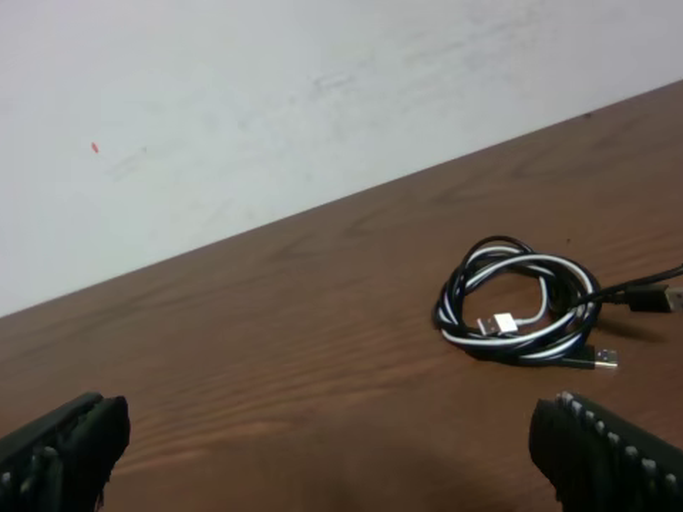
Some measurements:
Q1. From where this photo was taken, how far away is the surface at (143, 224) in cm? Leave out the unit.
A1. 58.7

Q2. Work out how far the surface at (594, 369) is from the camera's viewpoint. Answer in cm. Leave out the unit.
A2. 28.9

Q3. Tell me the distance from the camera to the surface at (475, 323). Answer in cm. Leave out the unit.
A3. 35.3

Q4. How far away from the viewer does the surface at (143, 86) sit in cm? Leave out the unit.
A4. 51.4

